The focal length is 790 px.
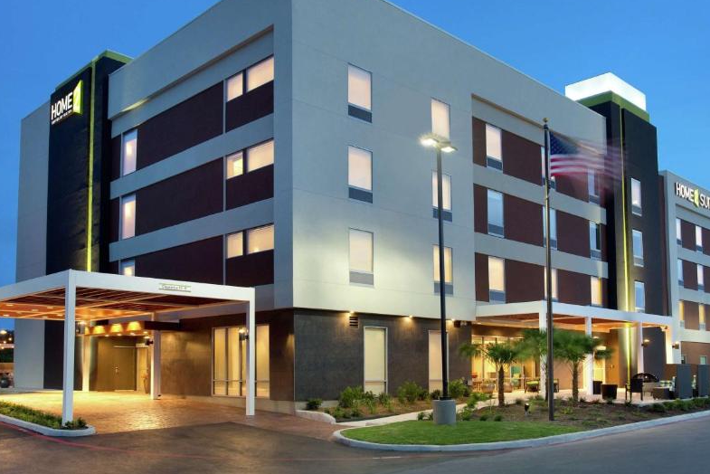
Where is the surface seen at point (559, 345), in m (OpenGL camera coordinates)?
(7.53, -3.98, -28.99)

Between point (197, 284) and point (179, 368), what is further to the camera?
point (179, 368)

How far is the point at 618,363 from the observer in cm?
4946

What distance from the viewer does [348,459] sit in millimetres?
18411

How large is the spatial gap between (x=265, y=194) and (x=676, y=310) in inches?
1554

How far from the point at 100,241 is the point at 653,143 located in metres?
37.8

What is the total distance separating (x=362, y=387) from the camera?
31559 mm

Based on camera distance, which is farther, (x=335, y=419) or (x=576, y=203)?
(x=576, y=203)

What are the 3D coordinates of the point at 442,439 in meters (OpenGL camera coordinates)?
(2.27, -5.23, -20.46)

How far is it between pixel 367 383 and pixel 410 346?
3.14 metres

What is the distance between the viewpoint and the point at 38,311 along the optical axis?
118 ft

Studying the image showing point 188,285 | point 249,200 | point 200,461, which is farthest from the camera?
point 249,200

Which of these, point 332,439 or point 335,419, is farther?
point 335,419

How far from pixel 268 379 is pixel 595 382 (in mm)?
17604

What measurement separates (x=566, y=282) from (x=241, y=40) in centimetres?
2342

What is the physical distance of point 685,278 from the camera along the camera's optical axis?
6192 centimetres

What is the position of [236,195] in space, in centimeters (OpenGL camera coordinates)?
(-489, 170, -3302)

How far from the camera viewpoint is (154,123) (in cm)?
3890

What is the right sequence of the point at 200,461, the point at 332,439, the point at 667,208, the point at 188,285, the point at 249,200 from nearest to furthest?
the point at 200,461 < the point at 332,439 < the point at 188,285 < the point at 249,200 < the point at 667,208

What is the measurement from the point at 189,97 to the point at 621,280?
29.1 meters

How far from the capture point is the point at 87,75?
43840 mm

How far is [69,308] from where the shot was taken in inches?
912

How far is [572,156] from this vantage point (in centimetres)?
2624
